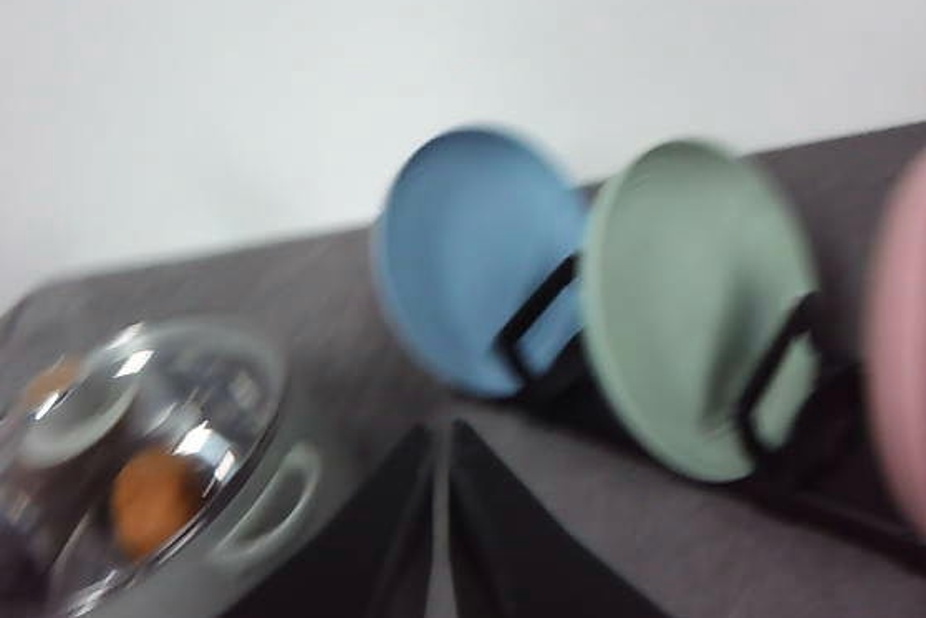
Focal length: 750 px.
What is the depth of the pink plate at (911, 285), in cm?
31.9
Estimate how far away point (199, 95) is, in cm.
85.2
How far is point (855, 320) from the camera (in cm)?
52.5
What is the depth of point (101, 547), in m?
0.52
